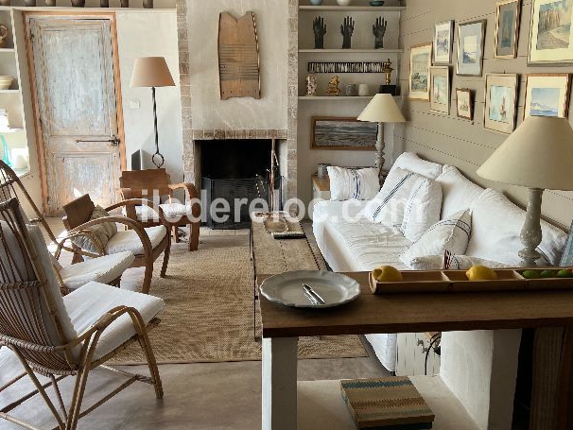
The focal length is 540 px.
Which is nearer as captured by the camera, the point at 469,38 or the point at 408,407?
the point at 408,407

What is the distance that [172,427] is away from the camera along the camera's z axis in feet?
8.24

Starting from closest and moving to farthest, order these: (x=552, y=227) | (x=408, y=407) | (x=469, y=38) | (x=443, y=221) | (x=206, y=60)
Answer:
(x=408, y=407)
(x=552, y=227)
(x=443, y=221)
(x=469, y=38)
(x=206, y=60)

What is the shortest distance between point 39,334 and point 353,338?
186cm

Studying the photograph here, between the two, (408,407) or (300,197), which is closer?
(408,407)

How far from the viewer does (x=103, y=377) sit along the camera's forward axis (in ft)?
9.54

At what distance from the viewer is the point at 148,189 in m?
4.96

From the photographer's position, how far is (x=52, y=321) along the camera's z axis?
2.13 meters

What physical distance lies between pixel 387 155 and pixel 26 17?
13.4 feet

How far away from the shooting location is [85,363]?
225cm

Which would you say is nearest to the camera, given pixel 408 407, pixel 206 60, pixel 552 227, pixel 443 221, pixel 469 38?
pixel 408 407

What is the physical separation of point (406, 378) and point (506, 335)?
1.46ft

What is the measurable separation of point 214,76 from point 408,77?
6.38 ft

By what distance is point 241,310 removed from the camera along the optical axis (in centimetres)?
371

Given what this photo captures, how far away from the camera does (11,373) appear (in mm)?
2930

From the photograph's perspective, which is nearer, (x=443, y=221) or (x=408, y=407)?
(x=408, y=407)

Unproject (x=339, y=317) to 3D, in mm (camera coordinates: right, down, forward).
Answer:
(133, 254, 1343)

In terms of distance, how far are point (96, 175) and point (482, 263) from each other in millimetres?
4683

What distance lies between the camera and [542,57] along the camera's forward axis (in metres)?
2.89

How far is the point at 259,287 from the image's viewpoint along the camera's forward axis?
1.52 meters

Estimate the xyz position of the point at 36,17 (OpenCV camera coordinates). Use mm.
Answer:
(-2592, -2048, 5514)

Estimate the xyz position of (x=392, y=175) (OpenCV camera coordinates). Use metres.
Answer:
(0.90, -0.34, 4.54)

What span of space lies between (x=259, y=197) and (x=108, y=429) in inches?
137
